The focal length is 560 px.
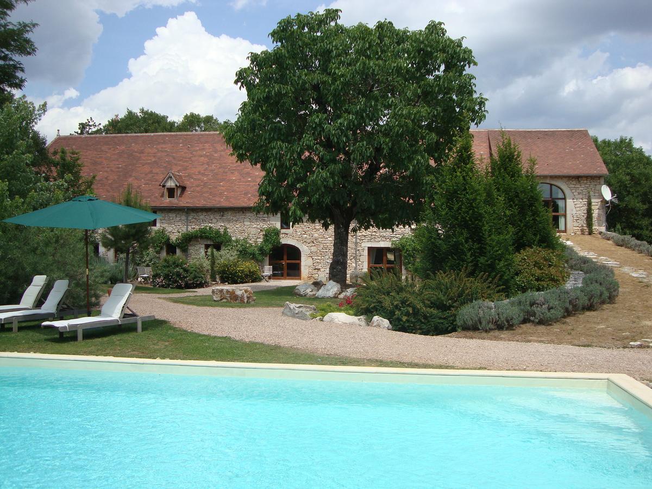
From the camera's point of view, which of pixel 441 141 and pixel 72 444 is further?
pixel 441 141

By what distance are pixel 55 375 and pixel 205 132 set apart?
83.1ft

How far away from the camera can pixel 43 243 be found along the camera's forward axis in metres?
13.0

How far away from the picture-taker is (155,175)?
28453 mm

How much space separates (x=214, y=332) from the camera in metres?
10.2

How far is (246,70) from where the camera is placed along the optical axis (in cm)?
1839

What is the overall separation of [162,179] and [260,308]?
53.4ft

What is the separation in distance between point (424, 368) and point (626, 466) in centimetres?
283

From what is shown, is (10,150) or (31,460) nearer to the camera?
(31,460)

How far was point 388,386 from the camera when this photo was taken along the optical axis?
6.66m

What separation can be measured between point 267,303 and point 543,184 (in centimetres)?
1998

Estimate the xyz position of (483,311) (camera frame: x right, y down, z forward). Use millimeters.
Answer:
(3094, 1320, 10961)

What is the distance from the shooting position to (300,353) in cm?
838

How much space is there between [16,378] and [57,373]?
1.64ft

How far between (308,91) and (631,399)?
14.3 metres

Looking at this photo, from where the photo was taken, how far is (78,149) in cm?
3012

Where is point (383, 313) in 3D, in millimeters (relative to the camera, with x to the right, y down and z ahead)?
(1190, 1438, 11570)

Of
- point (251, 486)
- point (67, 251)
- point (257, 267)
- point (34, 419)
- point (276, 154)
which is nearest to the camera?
point (251, 486)

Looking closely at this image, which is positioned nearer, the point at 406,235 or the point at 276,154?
the point at 276,154

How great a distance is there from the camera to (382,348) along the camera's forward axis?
884 centimetres

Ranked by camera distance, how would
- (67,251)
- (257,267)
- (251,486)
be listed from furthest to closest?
(257,267) > (67,251) > (251,486)

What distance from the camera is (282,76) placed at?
59.1 ft

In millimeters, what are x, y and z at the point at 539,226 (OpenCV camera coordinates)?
(6271, -534, 16344)
